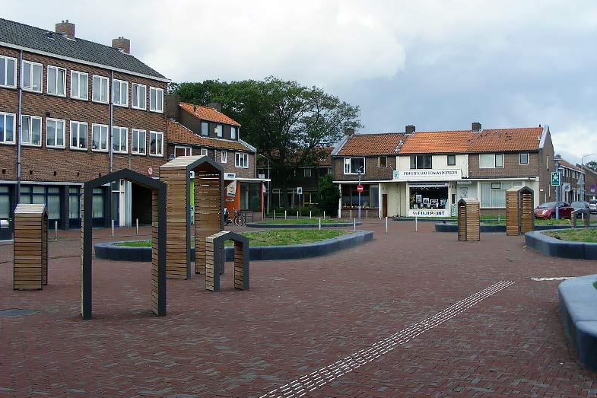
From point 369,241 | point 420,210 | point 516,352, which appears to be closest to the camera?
point 516,352

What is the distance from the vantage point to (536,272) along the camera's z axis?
15425 mm

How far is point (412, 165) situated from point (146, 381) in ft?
192

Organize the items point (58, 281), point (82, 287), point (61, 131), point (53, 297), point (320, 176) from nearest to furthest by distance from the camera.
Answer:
point (82, 287) < point (53, 297) < point (58, 281) < point (61, 131) < point (320, 176)

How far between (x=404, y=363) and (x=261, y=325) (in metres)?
2.75

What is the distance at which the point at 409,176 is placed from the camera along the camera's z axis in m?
63.1

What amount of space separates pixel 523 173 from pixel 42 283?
52634 mm

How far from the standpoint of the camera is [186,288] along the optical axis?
13.3m

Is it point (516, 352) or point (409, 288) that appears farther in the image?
point (409, 288)

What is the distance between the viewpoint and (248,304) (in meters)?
11.1

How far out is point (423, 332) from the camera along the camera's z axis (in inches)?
341

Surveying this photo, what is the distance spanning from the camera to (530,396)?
5786mm

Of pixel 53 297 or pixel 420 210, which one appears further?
pixel 420 210

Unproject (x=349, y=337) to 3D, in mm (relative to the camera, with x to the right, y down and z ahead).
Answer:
(663, 1801, 8403)

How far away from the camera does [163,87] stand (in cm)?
4687

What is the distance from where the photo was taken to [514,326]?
8.91m

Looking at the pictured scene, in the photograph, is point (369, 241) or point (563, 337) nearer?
point (563, 337)

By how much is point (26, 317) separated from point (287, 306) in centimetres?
410

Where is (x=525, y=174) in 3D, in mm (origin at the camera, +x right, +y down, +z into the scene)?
(20545, -2207, 58558)

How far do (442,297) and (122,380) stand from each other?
681 centimetres

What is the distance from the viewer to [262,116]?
224 ft

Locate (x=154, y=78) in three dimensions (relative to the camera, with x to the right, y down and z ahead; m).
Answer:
(-10.24, -8.52, 45.71)

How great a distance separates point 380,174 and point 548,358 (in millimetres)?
58226
